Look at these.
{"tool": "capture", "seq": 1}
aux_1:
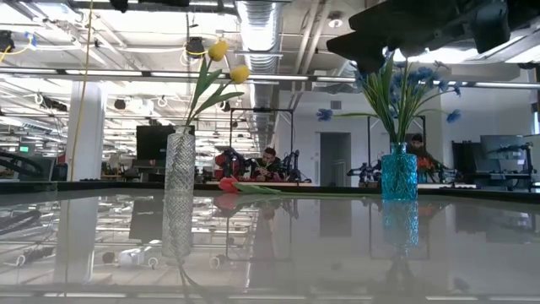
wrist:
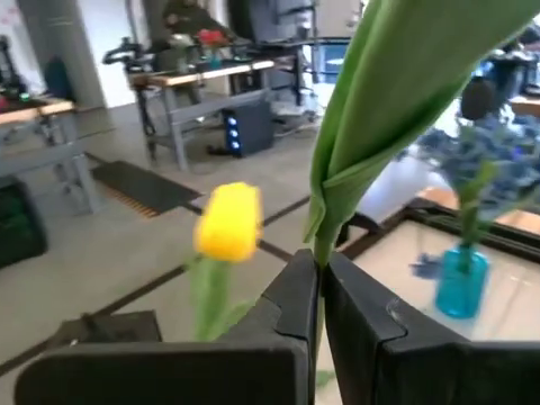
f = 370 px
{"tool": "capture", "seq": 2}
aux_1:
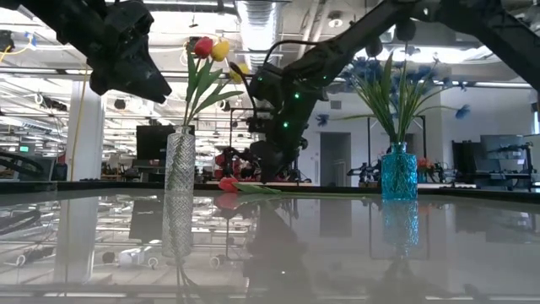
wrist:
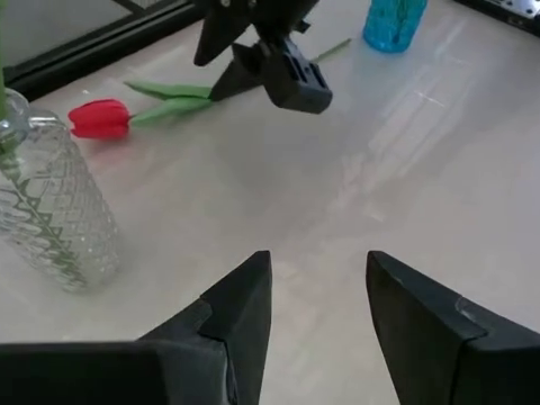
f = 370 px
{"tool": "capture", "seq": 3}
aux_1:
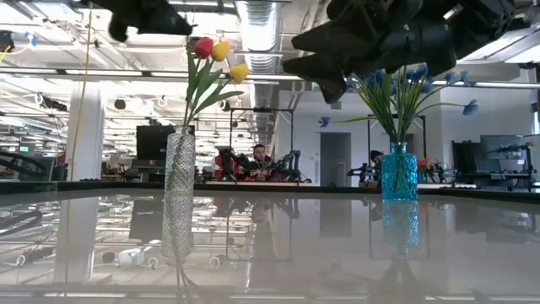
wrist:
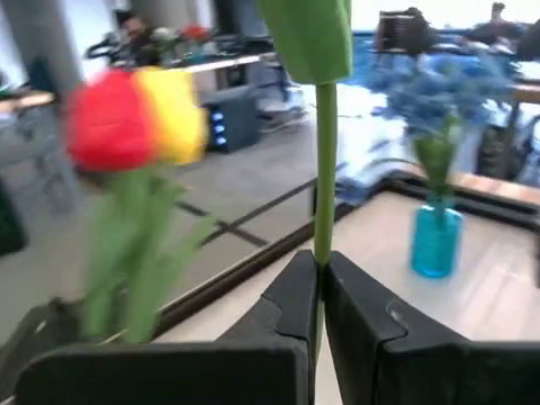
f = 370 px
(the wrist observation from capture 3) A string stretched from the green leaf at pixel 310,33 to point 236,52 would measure 395 centimetres.
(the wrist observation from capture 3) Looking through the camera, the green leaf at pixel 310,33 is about 8 centimetres away.
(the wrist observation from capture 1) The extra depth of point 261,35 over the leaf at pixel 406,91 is 381 centimetres.
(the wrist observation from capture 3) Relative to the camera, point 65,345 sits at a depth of 83 centimetres.
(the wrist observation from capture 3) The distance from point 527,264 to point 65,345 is 92 centimetres.
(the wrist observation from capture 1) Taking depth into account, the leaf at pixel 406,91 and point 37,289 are 252 centimetres apart.
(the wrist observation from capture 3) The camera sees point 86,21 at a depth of 428 centimetres.
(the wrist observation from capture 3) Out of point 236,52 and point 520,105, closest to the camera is point 520,105.
